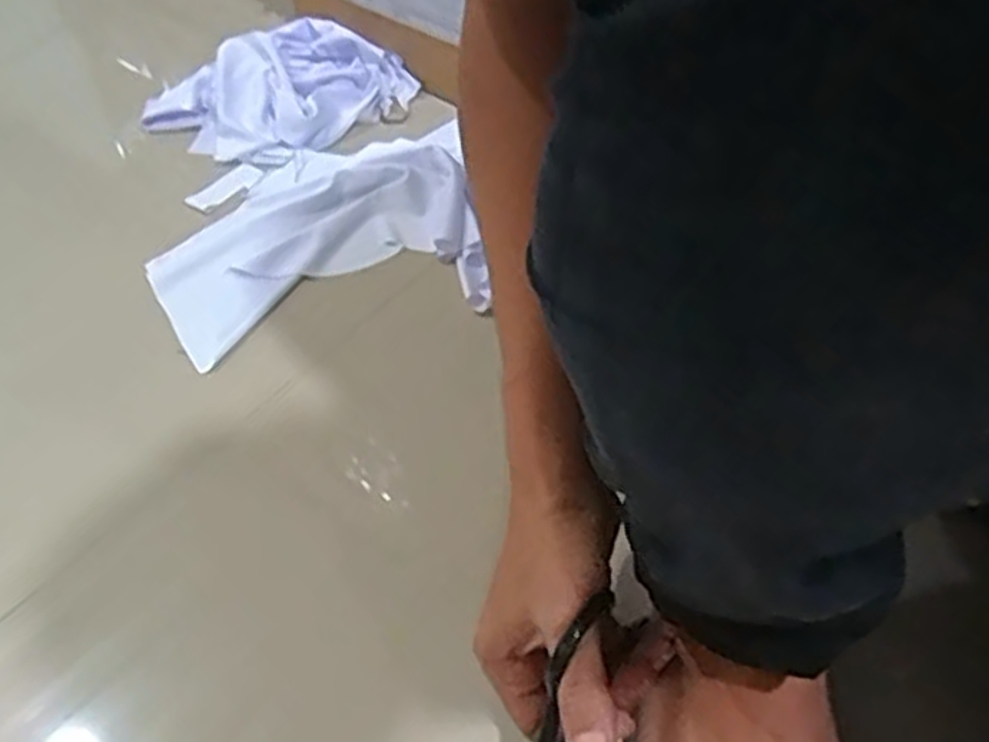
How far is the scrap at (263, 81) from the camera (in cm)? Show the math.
Edge pixels: (144, 128), (399, 58)
True size ≈ 24.9 cm
Apparent size = √((399 − 144)² + (128 − 58)²) = 264 px
Focal length ≈ 940 px
Depth = focal length × true size / apparent size = 940 × 24.9 / 264 = 88.7 cm
